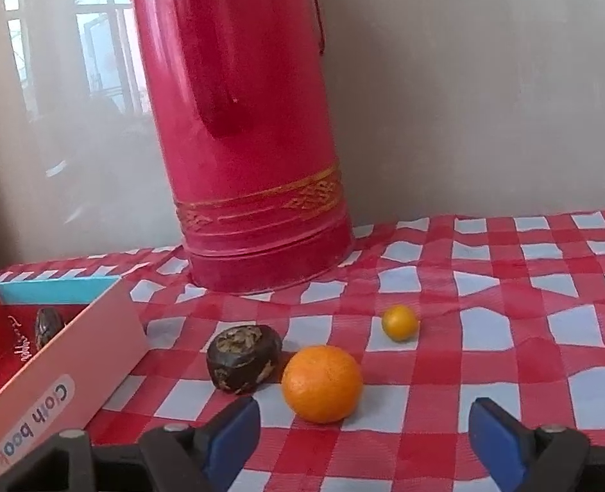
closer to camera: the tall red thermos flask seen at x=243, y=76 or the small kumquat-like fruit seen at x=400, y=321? The small kumquat-like fruit
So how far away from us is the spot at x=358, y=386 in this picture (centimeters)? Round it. Roughly 22 cm
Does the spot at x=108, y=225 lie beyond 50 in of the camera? No
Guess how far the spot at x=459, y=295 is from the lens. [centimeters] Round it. Roughly 29 cm
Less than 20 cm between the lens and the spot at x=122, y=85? No
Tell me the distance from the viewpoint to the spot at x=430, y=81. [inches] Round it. Roughly 17 in
